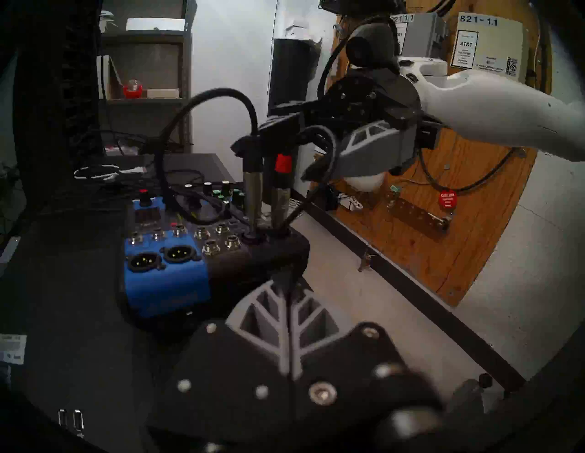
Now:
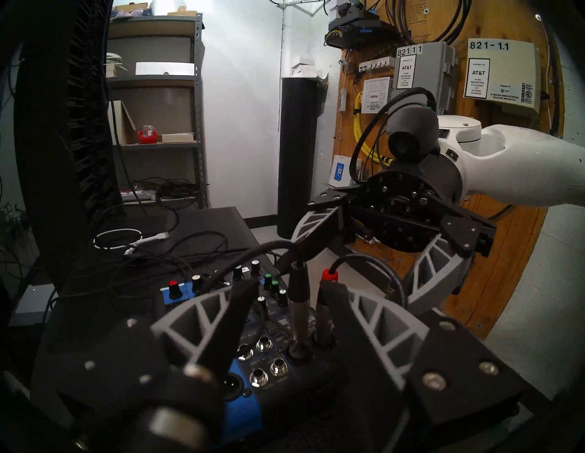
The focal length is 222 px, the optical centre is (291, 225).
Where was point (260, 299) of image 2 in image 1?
[224, 201]
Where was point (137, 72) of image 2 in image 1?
[127, 28]
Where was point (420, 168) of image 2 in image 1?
[374, 75]
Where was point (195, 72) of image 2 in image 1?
[185, 27]
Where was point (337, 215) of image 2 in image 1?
[298, 118]
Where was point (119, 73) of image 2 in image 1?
[110, 29]
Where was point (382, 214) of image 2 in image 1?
[340, 120]
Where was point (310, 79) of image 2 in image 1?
[303, 41]
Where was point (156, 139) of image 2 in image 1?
[141, 94]
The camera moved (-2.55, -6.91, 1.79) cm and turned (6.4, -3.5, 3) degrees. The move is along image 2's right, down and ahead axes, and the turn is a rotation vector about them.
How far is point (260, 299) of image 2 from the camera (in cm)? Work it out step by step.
In image 1: (224, 201)
Lens distortion: small
Corrected for the turn = (224, 201) rotated by (-6.4, 3.5, -3) degrees = (238, 229)
Parallax in y = 229 - 299 = -70 px
Pixels from centre = 229 - 225 = 4 px
Depth = (focal length * move down - pixels from centre * move ahead) / parallax = (222 * (-6.91) - 4 * 1.79) / (-70) = (-1534.02 - 7.16) / (-70) = -1541.18 / (-70) = 22.0 cm
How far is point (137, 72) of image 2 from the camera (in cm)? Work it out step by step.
In image 1: (127, 28)
Lens distortion: too large to triangulate
Estimated depth ~ 103.3 cm
